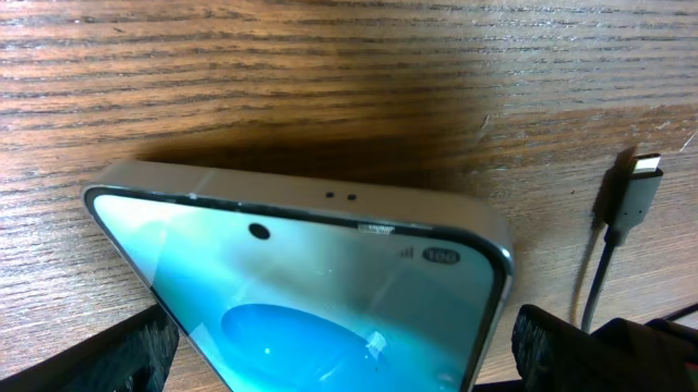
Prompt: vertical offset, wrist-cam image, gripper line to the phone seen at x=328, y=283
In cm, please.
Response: Up 2.9 centimeters.

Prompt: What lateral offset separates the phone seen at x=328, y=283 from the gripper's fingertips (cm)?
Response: Left 0.3 centimeters.

